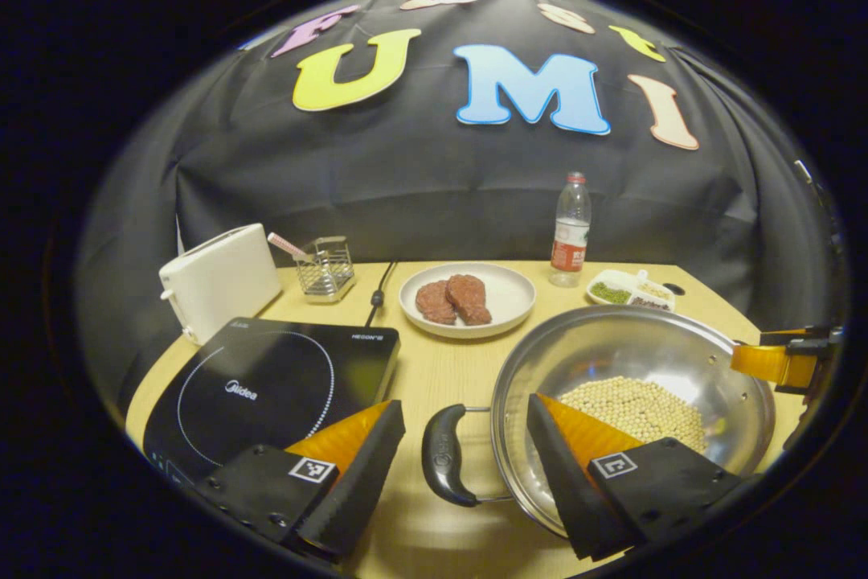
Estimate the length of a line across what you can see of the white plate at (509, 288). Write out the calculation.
Actual span ≈ 21.6 cm
Opposite edges: (399, 300), (534, 300)
Apparent span = 534 - 399 = 135 px
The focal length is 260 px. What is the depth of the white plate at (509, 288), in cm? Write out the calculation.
Distance from the camera = focal length · actual span / apparent span = 260 · 21.6 / 135 = 41.6 cm
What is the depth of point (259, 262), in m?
0.393
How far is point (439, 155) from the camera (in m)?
0.481
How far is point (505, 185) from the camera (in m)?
0.511
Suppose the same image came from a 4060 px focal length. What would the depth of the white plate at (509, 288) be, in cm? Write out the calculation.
Distance from the camera = focal length · actual span / apparent span = 4060 · 21.6 / 135 = 649.6 cm
